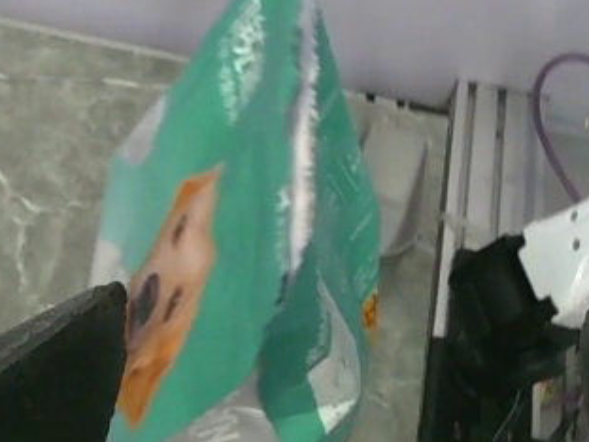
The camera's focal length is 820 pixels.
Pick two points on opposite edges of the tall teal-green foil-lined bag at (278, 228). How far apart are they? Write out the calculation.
Actual size: about 14.3 cm
Endpoints: (101, 221), (376, 233)
Apparent size = sqrt((376 - 101)^2 + (233 - 221)^2) = 275 px
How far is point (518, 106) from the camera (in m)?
0.787
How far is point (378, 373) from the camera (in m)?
0.614
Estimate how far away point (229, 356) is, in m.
0.261
